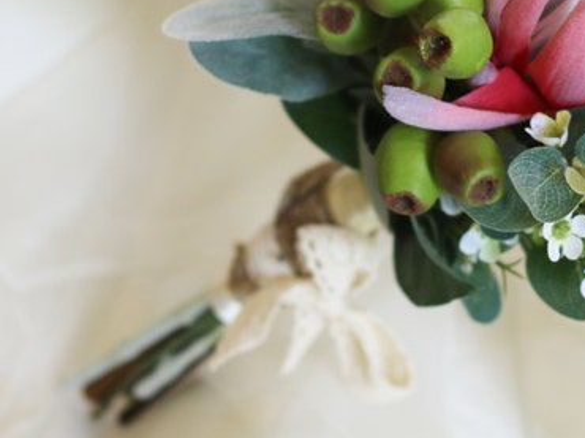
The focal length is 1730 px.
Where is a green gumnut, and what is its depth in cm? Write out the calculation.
Position in the image: (407, 169)
Edge pixels: (403, 125), (410, 215)
Size in the image = sqrt((410 - 403)^2 + (215 - 125)^2) = 90 px
Real size ≈ 2.8 cm
Depth = focal length * real size / size in the image = 1730 * 2.8 / 90 = 53.8 cm
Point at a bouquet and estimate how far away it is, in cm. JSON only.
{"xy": [516, 45], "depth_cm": 53.4}
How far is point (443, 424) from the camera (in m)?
0.745
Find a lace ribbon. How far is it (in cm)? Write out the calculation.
Position in the image: (318, 305)
Edge pixels: (244, 253), (411, 370)
Size in the image = sqrt((411 - 244)^2 + (370 - 253)^2) = 204 px
Real size ≈ 8.3 cm
Depth = focal length * real size / size in the image = 1730 * 8.3 / 204 = 70.4 cm
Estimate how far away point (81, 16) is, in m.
0.768
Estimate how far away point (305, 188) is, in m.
0.694
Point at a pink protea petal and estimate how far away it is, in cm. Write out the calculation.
Position in the image: (467, 108)
Edge pixels: (386, 109), (544, 101)
Size in the image = sqrt((544 - 386)^2 + (109 - 101)^2) = 158 px
Real size ≈ 4.9 cm
Depth = focal length * real size / size in the image = 1730 * 4.9 / 158 = 53.7 cm
